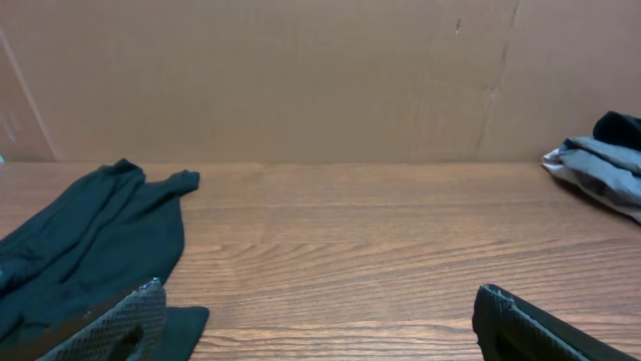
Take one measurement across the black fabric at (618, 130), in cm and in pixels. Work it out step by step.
Actual span ≈ 4.7 cm
Edges: (615, 144), (623, 115)
Apparent span = √((623 − 615)² + (144 − 115)²) = 30 px
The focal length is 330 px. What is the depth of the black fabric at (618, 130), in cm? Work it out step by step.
Depth = focal length × actual span ÷ apparent span = 330 × 4.7 ÷ 30 = 51.7 cm
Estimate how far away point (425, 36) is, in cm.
53.6
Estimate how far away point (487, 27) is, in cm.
54.1
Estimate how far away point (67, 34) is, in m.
0.495
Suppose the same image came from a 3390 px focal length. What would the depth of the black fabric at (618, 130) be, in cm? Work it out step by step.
Depth = focal length × actual span ÷ apparent span = 3390 × 4.7 ÷ 30 = 531.1 cm
